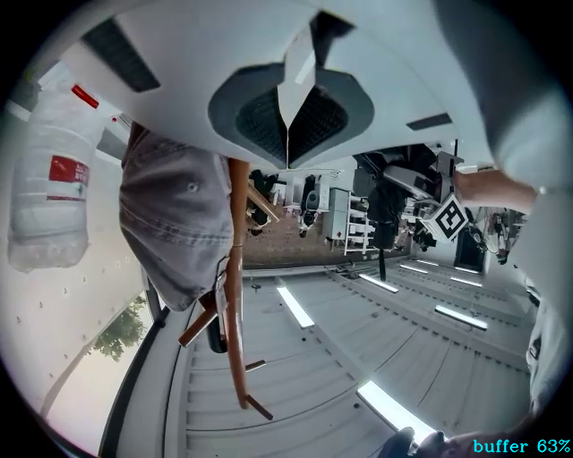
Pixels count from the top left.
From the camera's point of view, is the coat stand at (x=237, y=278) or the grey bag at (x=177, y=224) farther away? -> the coat stand
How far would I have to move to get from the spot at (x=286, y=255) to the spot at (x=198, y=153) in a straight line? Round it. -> 13 ft
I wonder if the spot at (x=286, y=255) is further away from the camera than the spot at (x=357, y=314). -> yes
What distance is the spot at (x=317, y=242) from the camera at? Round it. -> 14 ft
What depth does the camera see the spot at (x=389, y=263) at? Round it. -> 14 ft
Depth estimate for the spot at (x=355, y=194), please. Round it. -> 5 ft
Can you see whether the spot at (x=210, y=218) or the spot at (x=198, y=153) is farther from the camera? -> the spot at (x=210, y=218)
